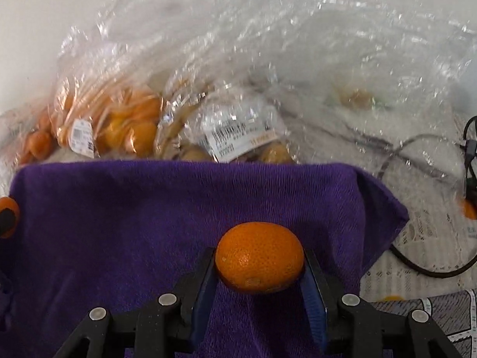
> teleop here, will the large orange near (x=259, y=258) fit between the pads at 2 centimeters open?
No.
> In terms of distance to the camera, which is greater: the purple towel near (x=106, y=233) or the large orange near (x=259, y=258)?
The purple towel.
